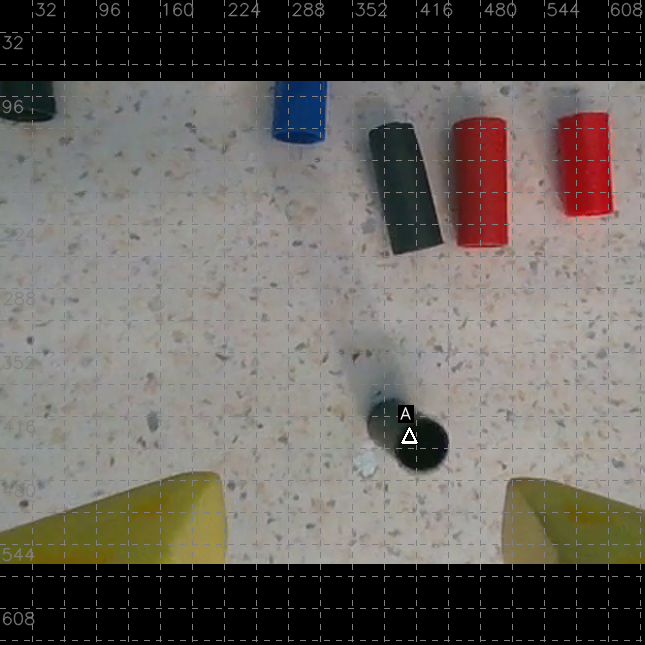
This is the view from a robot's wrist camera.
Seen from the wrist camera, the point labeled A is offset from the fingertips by 1.3cm right.
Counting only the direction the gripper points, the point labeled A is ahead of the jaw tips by 7.8cm.
